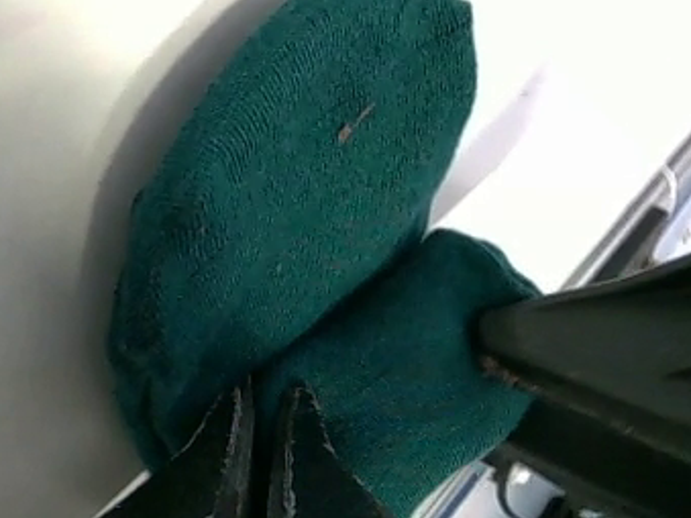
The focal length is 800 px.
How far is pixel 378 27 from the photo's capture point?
0.417ft

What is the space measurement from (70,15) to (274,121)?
0.037 m

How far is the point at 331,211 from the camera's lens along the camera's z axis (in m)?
0.137

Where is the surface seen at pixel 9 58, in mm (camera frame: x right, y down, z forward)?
(-35, -21, 83)

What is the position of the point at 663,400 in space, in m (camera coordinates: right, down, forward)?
(0.053, 0.024, 0.135)

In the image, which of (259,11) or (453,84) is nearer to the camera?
(259,11)

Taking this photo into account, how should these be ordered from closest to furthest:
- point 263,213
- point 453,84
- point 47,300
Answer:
point 47,300 → point 263,213 → point 453,84

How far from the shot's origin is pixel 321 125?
0.126 meters

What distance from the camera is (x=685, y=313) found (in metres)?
0.152

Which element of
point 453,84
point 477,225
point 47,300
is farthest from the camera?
point 477,225

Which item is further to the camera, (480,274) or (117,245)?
(480,274)

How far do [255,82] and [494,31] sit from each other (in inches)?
3.57

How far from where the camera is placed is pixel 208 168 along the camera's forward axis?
111mm

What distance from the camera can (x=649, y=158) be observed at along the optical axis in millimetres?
427

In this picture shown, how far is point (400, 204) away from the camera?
0.151 metres

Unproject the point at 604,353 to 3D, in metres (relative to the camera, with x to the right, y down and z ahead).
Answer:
(0.047, 0.017, 0.146)

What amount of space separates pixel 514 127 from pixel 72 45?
15.7cm

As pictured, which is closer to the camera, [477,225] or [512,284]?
[512,284]

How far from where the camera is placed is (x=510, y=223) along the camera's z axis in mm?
264

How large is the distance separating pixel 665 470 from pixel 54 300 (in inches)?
4.69

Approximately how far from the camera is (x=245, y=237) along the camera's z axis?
12.3 cm

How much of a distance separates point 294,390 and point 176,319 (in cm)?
2.9
